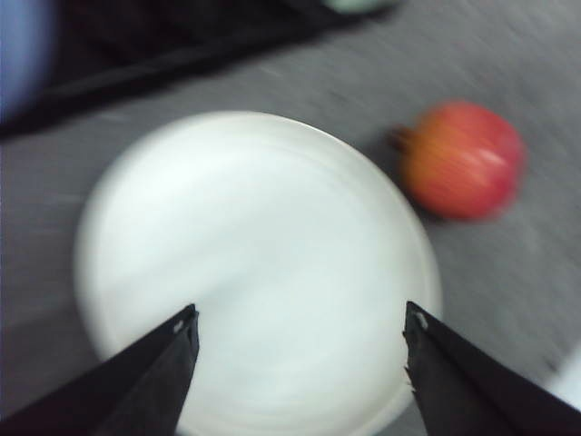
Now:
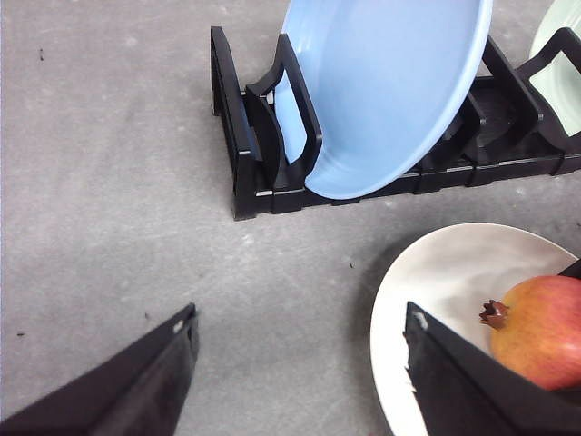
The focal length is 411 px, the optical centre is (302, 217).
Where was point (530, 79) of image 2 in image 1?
out of view
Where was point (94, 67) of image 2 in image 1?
out of view
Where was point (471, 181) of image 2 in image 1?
[202, 68]
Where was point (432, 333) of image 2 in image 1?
on the gripper
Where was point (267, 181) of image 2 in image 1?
out of view
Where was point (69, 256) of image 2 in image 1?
out of view
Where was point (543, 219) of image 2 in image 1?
[294, 96]
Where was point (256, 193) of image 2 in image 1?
out of view
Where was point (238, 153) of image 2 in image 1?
out of view
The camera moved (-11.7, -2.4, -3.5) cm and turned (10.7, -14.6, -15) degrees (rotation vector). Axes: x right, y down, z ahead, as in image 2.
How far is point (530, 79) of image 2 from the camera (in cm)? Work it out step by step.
Match in image 1: out of view, so can't triangulate
Depth by eye ≈ 41.5 cm
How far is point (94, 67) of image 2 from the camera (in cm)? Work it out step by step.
Match in image 1: out of view, so can't triangulate
Depth by eye ≈ 37.4 cm
